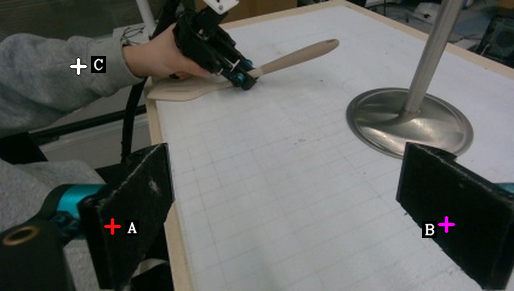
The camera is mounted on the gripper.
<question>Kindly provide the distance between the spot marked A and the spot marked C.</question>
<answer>around 39.0 cm</answer>
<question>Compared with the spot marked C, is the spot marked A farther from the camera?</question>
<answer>no</answer>
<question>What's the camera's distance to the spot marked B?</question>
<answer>around 7.3 cm</answer>
